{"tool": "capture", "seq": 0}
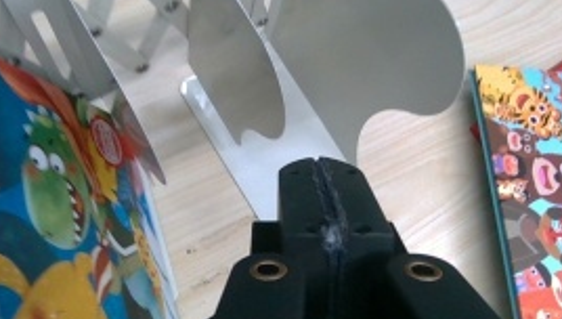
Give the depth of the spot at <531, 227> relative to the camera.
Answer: 33.8 cm.
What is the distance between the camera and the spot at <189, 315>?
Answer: 30.3 cm.
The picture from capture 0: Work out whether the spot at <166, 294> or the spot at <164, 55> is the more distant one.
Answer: The spot at <164, 55>.
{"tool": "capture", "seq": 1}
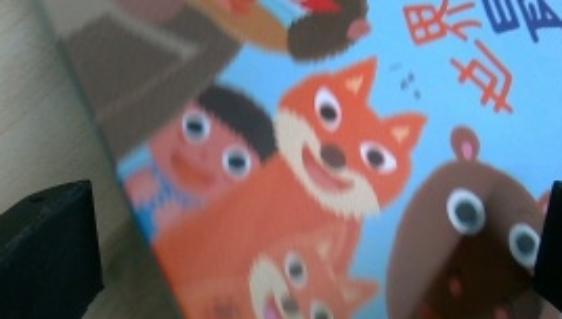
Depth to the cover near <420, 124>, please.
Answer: 9.0 cm.
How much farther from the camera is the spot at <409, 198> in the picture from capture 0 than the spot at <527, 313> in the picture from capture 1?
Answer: 27.8 cm.
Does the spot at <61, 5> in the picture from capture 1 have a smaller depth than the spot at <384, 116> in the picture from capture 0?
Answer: Yes.
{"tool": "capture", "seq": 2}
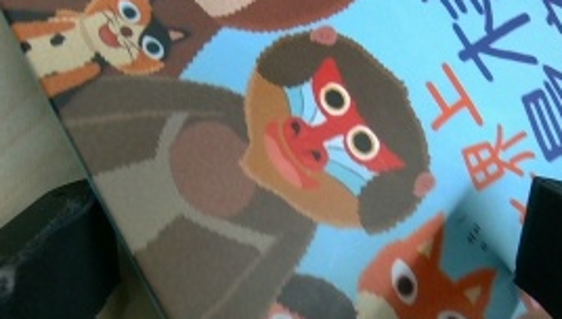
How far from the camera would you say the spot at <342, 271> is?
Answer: 8.0 cm.
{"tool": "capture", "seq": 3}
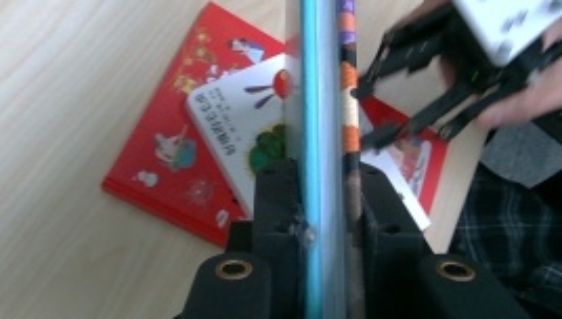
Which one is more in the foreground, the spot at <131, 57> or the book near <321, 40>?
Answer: The book near <321, 40>.
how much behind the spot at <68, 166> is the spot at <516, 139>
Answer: 104.0 cm.
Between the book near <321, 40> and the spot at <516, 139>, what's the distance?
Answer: 143.7 cm.
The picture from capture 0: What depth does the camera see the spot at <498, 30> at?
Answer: 43.8 cm.
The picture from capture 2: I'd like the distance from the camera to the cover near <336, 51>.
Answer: 9.3 cm.
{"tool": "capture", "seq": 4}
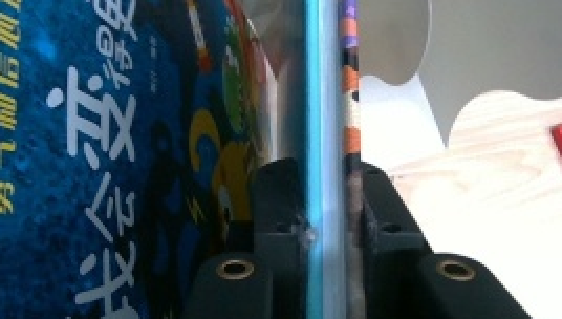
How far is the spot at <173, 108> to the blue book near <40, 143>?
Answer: 7.7 cm.
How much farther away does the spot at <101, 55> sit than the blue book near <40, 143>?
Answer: 2.9 cm.
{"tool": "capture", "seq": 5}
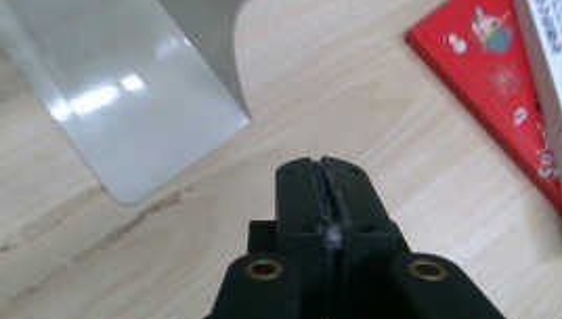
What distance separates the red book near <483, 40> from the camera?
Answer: 29.3 cm.
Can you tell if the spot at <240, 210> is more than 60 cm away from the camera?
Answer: No.
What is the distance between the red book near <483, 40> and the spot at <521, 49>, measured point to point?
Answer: 2.7 cm.
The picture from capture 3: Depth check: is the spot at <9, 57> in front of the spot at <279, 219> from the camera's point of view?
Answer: No.
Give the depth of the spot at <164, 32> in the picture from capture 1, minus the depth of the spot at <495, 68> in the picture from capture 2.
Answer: -3.2 cm.
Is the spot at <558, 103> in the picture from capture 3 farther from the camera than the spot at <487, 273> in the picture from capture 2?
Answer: Yes.
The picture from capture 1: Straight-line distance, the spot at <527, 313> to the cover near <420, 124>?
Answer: 4.1 cm.
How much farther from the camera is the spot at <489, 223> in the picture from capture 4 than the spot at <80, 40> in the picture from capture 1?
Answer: 32.4 cm.
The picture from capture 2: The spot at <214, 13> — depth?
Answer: 8.7 cm.
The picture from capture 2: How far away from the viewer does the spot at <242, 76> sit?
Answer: 8.5 cm.
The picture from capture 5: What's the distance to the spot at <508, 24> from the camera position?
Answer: 30.1 cm.
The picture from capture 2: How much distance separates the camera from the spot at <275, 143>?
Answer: 8.3 cm.
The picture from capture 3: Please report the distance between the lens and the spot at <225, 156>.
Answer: 32.8 cm.
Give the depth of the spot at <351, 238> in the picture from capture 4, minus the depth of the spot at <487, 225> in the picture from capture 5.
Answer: -18.8 cm.
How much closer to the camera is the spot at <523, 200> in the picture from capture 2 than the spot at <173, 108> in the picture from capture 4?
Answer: 8.8 cm.
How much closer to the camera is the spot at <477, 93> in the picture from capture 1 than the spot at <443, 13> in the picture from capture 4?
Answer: 26.4 cm.
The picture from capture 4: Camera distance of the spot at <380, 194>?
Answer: 9.3 cm.
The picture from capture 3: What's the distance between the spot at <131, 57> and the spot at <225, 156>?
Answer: 11.0 cm.
